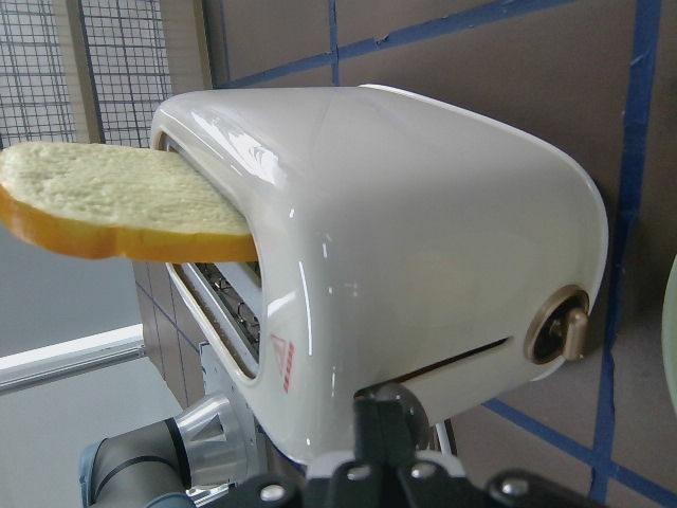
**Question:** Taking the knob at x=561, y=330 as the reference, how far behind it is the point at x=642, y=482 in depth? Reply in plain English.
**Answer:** Approximately 0.033 metres.

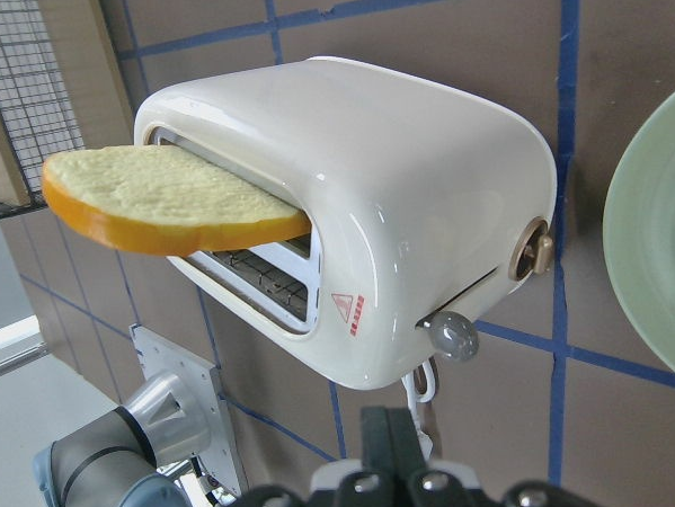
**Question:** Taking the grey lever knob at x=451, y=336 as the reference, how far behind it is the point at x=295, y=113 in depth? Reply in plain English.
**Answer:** Approximately 0.042 metres.

